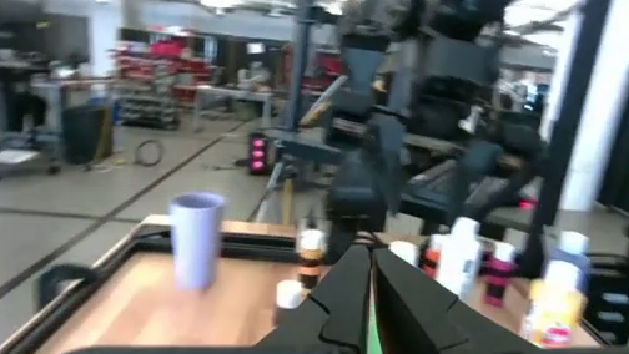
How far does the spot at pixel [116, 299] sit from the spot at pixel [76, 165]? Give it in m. about 4.06m
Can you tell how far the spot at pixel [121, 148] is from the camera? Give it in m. about 4.75m
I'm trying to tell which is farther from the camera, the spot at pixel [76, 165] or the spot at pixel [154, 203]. the spot at pixel [76, 165]
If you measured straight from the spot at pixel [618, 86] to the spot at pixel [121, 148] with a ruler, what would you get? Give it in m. about 5.12m
